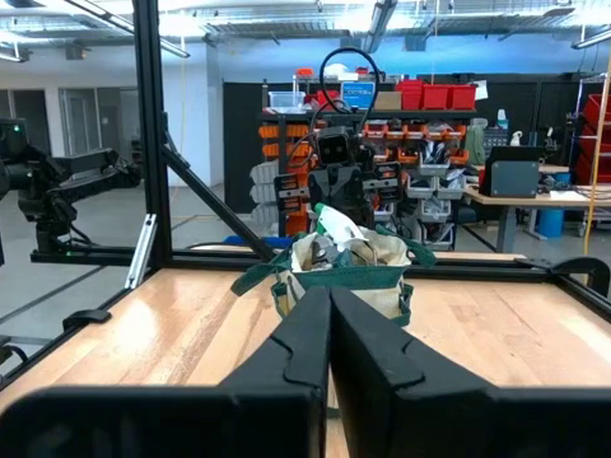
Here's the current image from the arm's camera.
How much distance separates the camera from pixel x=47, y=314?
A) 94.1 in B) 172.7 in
A)
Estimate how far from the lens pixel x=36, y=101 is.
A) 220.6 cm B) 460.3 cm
B)
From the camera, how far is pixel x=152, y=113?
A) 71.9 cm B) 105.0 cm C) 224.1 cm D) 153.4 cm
A)
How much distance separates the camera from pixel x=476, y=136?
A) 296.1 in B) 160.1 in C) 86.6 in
C)
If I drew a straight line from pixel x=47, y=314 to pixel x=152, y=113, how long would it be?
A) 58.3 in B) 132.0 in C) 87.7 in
C)
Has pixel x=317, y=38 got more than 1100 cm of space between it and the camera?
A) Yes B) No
B)
